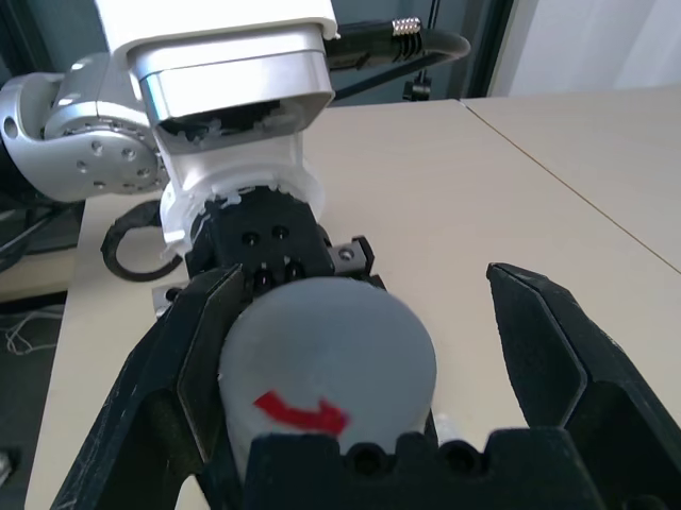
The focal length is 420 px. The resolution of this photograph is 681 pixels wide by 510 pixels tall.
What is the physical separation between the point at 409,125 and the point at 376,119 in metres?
0.058

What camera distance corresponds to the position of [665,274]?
442mm

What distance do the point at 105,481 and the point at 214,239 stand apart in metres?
0.097

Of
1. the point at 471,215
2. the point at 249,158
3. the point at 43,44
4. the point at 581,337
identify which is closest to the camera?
the point at 581,337

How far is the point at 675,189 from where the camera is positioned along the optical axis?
1.901 ft

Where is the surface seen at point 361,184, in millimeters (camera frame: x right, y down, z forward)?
(35, -92, 553)

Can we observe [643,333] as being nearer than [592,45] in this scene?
Yes

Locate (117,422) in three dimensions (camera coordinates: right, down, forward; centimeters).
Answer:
(-3.6, 2.8, 7.0)

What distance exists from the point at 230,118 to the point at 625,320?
41.8 centimetres

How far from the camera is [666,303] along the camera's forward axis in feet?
1.350

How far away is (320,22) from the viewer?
124 millimetres

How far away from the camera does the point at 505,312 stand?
0.112 meters

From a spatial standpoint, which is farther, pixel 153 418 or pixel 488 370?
pixel 488 370

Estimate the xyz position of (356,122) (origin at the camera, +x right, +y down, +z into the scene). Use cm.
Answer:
(3.8, -22.2, 70.7)

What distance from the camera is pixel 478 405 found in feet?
1.042

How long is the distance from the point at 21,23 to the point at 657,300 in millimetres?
1515

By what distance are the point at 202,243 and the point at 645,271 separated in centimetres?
47.9

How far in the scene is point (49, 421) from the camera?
28.8cm

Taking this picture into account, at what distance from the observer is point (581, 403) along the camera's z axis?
77 millimetres

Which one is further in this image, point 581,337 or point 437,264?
point 437,264

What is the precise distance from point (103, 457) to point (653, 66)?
6.722 ft

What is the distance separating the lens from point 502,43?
1671mm

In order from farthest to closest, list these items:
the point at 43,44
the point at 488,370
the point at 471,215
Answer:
the point at 43,44 → the point at 471,215 → the point at 488,370
